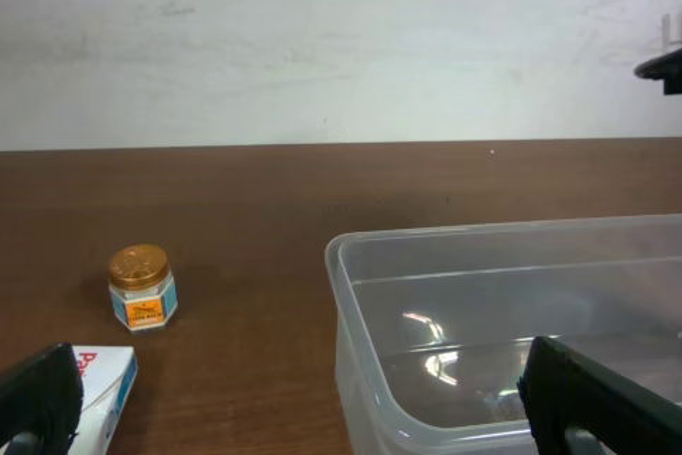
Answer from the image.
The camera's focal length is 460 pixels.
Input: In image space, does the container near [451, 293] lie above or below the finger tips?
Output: Above
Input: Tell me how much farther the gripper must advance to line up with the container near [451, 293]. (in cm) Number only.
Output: 16.9
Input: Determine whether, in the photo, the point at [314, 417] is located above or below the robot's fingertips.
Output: Below
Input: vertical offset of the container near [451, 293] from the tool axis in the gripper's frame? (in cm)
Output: 11.1 down
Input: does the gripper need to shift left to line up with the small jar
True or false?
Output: True
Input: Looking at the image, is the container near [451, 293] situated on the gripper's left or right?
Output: right
